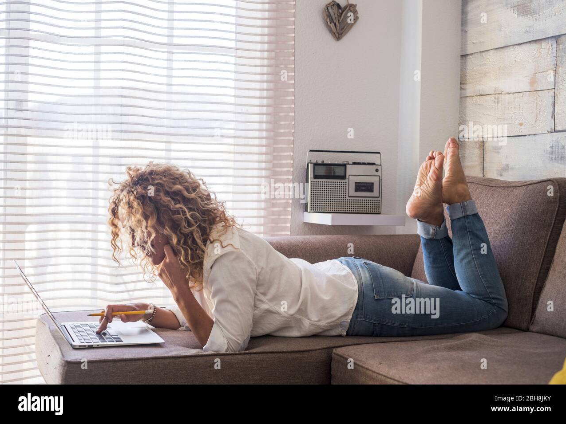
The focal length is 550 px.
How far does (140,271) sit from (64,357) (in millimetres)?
1107

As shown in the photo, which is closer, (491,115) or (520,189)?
(520,189)

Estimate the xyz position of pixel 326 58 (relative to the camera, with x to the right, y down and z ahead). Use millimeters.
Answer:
(211, -752, 2699)

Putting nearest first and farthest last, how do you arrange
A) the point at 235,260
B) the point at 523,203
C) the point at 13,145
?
the point at 235,260
the point at 523,203
the point at 13,145

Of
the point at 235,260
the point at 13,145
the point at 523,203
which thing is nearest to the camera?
the point at 235,260

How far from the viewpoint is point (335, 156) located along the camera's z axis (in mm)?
2671

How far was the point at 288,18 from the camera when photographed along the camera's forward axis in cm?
265

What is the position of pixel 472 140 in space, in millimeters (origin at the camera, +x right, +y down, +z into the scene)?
(928, -352, 2700)

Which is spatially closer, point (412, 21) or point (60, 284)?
point (60, 284)

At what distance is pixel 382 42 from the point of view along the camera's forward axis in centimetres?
279

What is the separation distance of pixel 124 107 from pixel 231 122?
1.60 ft

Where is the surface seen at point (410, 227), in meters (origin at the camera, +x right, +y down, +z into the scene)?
(0.65, 0.08, 2.81)

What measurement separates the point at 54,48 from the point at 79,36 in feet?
0.39

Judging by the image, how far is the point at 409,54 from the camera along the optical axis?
2.77 m

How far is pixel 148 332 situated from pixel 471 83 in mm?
1993

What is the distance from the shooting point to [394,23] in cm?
281

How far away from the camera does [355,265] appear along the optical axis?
68.9 inches

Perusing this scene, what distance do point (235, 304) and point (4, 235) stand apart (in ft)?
4.22

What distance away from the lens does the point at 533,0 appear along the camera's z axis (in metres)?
2.39

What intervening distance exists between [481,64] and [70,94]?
1.91 meters

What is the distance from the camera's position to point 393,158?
2.83m

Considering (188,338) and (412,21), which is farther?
(412,21)
